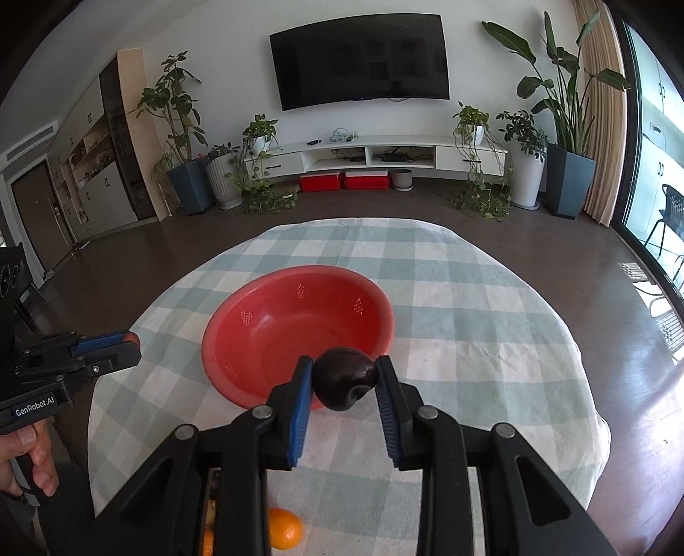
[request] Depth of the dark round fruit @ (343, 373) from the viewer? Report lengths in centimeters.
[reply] 10.5 centimeters
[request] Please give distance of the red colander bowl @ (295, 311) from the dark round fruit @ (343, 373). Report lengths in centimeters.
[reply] 23.7 centimeters
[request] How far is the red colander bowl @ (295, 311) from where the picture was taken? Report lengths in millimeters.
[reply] 334 millimeters
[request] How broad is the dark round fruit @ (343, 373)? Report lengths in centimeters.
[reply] 2.8 centimeters
